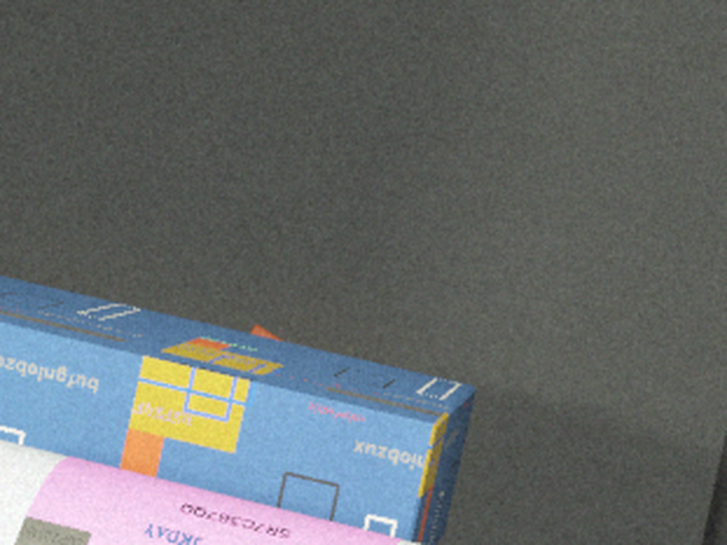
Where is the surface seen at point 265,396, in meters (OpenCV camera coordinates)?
(-0.022, 0.028, 0.494)

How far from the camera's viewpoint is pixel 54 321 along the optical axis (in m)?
0.525

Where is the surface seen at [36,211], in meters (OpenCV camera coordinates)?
(-0.095, -0.018, 0.632)

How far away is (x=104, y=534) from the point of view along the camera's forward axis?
1.475ft

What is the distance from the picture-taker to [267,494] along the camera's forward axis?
0.495 meters

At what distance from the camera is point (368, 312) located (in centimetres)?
62.0

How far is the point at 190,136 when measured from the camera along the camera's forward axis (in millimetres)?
634

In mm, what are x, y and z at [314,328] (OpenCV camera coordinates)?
(-14, 16, 620)

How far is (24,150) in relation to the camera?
25.03 inches

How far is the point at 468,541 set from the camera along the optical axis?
60.5cm

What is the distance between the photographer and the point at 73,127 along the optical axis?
636mm

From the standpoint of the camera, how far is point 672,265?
618 mm
